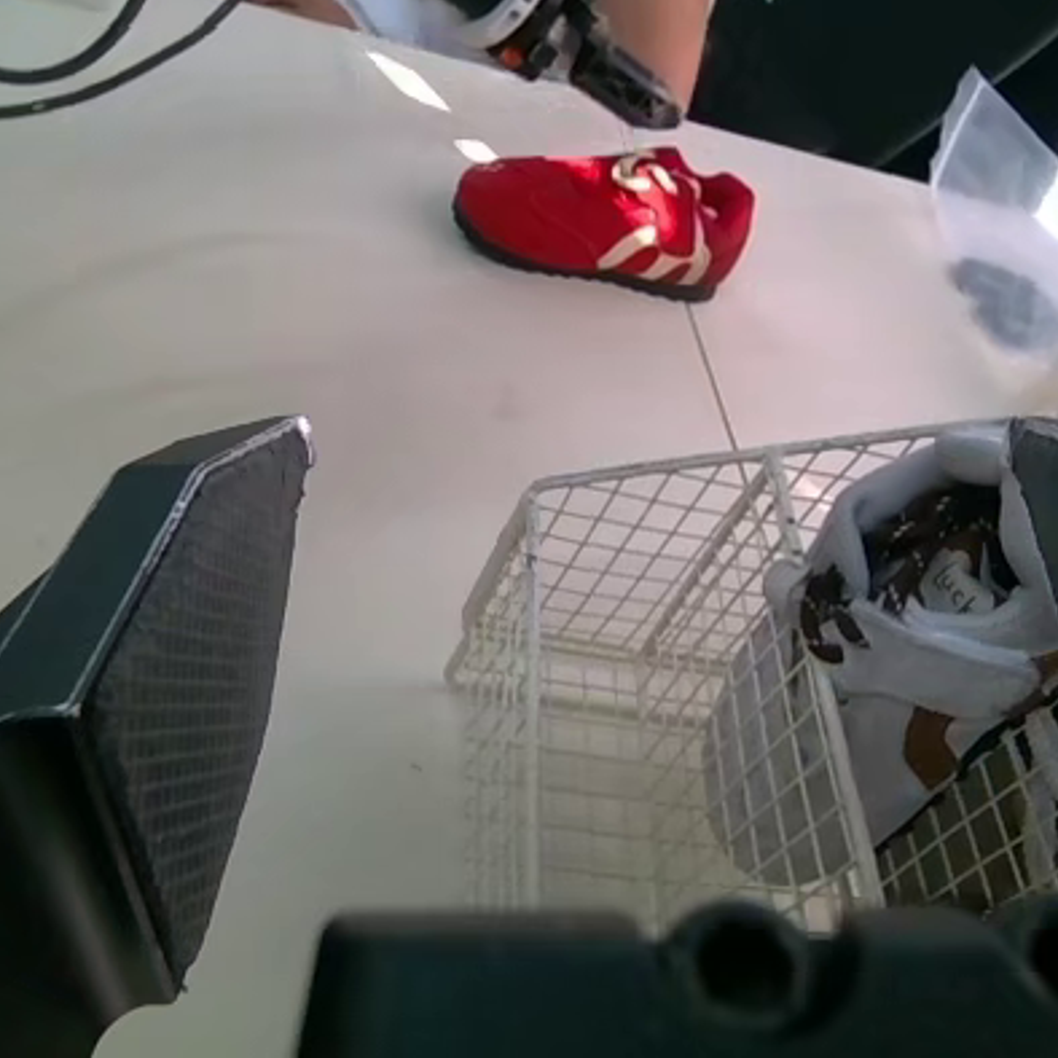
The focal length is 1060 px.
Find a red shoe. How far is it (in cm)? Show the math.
Pixel: (640, 224)
Opposite edges: (463, 182), (745, 238)
Span in pixels = sqrt((745 - 463)^2 + (238 - 182)^2) = 288 px
True span ≈ 15.8 cm
Depth = focal length * true span / span in pixels = 1060 * 15.8 / 288 = 58.2 cm
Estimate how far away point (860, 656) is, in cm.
24.6
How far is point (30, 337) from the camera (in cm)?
40.9
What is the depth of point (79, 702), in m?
0.058
